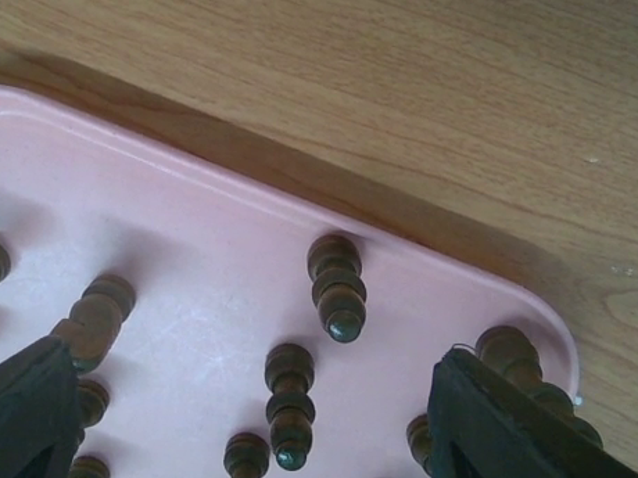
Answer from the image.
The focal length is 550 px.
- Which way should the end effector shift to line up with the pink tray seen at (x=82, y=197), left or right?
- left
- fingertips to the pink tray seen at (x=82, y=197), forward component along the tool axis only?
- about 8.2 centimeters
